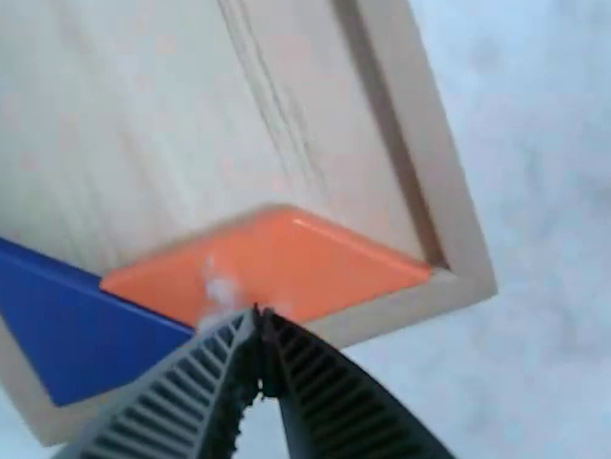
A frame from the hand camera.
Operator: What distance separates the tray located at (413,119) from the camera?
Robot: 4.2 inches
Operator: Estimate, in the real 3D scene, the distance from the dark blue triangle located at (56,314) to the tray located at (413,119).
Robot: 3.3 inches
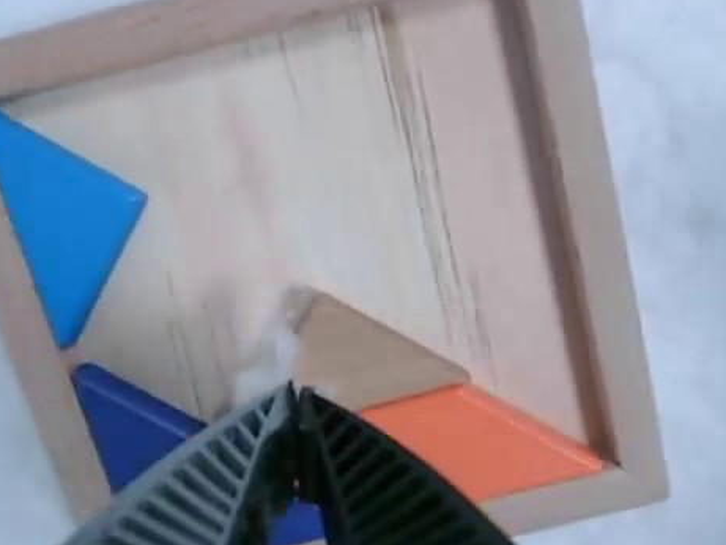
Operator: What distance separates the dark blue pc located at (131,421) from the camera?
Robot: 5.1 inches
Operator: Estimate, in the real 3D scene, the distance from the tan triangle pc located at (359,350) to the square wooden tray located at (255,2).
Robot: 2.5 inches
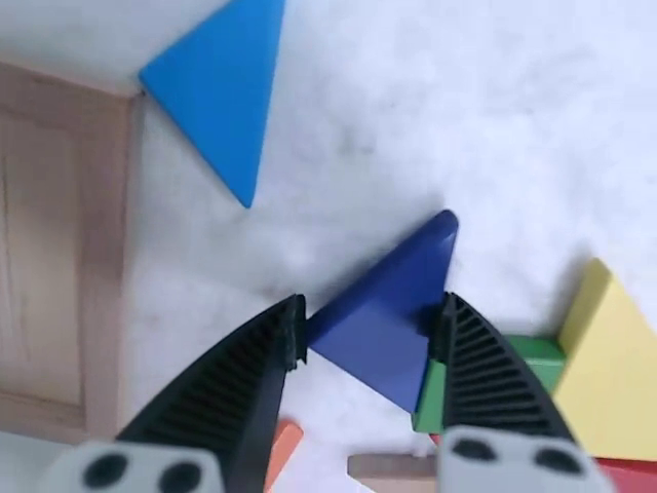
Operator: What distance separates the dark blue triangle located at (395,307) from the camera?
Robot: 4.5 inches
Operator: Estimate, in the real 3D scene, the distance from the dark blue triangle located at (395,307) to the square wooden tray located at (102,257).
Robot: 3.1 inches
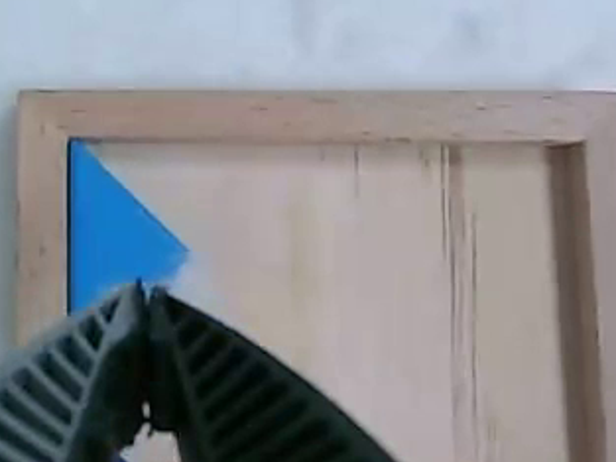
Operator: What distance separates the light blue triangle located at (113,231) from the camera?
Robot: 6.1 inches
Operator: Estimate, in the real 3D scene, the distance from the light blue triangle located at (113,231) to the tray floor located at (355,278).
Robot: 1.8 inches
